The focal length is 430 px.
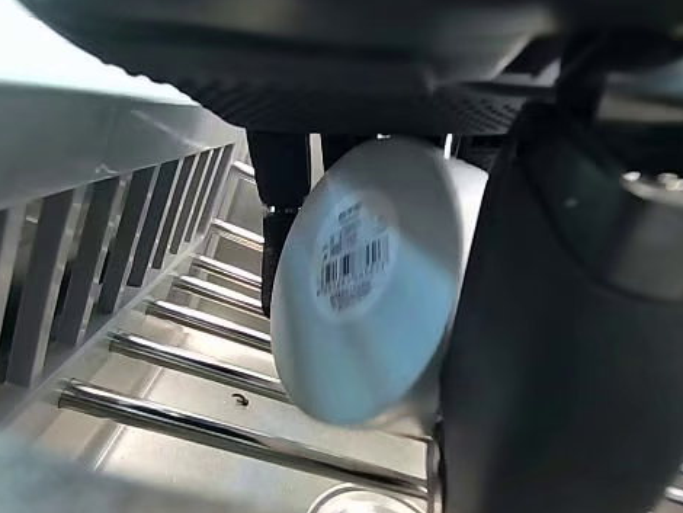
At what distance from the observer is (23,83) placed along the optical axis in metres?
0.10

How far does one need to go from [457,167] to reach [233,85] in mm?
41

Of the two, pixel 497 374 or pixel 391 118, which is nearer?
pixel 497 374

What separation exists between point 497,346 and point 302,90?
4.7cm

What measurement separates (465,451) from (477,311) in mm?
21

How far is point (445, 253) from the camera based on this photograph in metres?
0.07

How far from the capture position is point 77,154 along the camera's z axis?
129 mm

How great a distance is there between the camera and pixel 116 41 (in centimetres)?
5.6

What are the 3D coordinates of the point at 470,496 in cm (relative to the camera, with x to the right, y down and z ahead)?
(1.9, 3.6, 6.1)

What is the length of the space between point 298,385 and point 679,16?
0.09 meters

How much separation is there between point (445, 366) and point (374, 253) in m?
0.03

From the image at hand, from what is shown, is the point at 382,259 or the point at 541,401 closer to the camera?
the point at 541,401

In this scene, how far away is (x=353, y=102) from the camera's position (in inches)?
2.96

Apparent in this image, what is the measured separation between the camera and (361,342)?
0.268 ft

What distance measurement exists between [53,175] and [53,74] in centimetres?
2.6

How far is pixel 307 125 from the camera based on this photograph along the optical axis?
91mm

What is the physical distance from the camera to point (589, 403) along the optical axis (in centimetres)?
4.8

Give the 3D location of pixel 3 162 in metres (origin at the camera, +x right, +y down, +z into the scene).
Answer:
(-0.078, -0.022, 0.109)

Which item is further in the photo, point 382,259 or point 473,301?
point 382,259

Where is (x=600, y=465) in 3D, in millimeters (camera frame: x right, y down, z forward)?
(32, 26, 49)

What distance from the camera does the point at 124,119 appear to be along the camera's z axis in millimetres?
141
